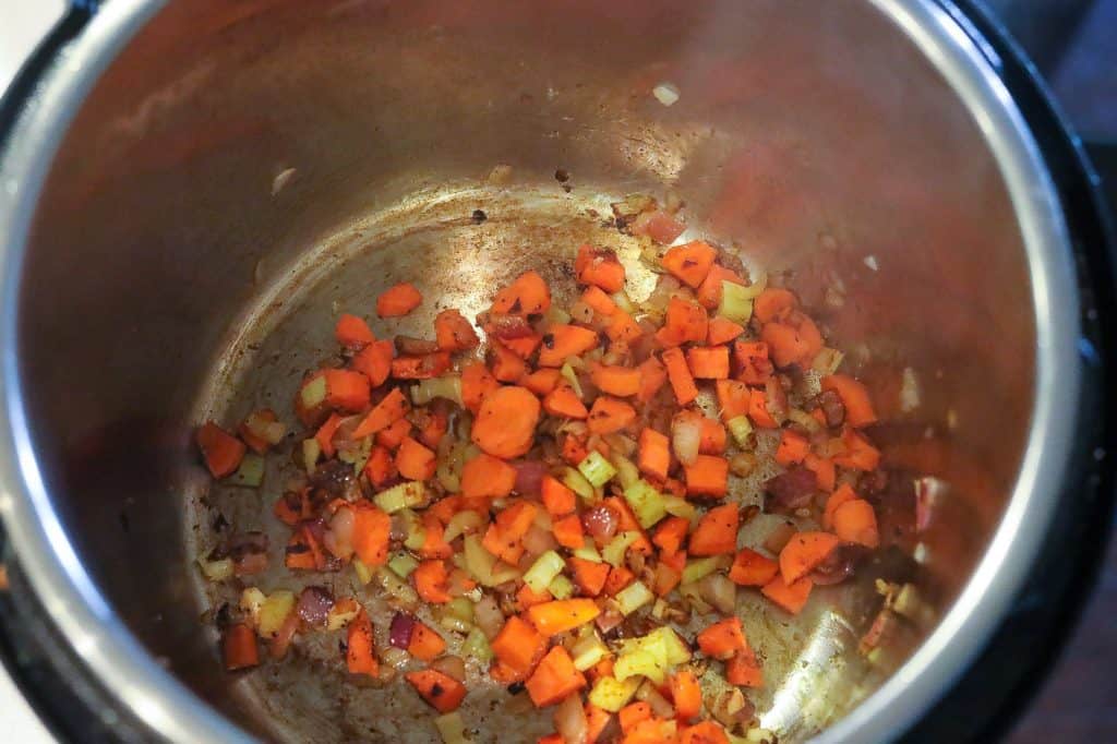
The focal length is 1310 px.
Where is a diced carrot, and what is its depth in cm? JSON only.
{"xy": [562, 615], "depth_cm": 37.7}
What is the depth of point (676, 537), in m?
0.388
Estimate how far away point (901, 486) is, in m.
0.380
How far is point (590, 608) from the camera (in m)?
0.378
